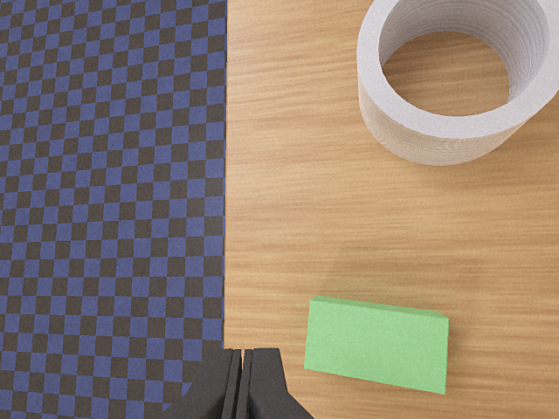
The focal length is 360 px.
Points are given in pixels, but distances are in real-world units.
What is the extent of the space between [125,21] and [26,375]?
4.019 ft

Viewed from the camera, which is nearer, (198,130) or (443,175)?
(443,175)

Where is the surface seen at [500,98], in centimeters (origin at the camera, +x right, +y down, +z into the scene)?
(13.0, -6.5, 21.1)

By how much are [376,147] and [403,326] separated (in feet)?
0.35

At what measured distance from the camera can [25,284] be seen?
1195 mm

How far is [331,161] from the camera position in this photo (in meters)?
0.23

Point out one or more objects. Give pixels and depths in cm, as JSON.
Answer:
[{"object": "block", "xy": [378, 343], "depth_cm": 18.0}]

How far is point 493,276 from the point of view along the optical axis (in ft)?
0.65

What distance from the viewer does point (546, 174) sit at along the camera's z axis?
200 mm

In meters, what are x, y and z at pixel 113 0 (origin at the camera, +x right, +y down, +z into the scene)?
(-0.596, -0.750, 1.286)

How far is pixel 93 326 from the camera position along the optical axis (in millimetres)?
1114

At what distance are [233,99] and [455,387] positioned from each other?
0.22m

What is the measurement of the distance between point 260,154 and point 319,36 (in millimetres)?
90

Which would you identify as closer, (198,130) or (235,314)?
(235,314)

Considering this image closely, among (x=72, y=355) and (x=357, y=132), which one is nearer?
(x=357, y=132)

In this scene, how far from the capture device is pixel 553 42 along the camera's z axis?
0.537 feet

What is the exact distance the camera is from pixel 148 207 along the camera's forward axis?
1.13 m

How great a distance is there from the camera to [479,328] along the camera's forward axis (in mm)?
196
